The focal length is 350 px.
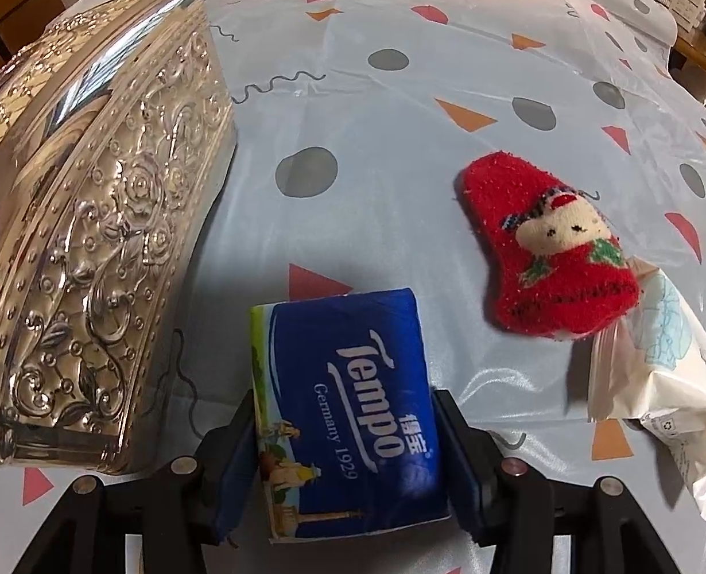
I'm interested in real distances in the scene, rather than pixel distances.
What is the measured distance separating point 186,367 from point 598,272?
153mm

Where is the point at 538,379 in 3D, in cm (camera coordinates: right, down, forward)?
(7.3, 3.5, 12.2)

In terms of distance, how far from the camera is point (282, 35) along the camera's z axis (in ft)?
0.741

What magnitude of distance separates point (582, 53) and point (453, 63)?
140 millimetres

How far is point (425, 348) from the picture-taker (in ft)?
0.421

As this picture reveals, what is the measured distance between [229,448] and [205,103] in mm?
126

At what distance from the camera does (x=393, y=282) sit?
0.459 feet

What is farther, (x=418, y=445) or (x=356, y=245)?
(x=356, y=245)

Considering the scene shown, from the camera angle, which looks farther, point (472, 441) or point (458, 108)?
point (458, 108)

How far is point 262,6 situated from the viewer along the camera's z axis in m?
0.262

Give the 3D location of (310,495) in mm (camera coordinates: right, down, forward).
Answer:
(-11, 54, 80)

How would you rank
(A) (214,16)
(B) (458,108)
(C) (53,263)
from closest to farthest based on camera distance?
(C) (53,263), (B) (458,108), (A) (214,16)

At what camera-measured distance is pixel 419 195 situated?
0.516 feet

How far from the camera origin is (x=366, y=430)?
0.279 feet

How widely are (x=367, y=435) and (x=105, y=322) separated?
7.8 centimetres

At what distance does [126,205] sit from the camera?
0.084m

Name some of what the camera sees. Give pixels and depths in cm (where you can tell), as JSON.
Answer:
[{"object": "white tissue packet", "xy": [663, 386]}, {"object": "blue Tempo tissue pack", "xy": [353, 418], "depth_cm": 8.6}, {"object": "patterned tablecloth", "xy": [411, 74], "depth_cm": 19.7}, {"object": "embossed silver tin lid", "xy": [61, 225], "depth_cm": 6.1}, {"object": "red doll sock", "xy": [549, 252], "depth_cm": 11.1}]

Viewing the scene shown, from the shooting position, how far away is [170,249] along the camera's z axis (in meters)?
0.111
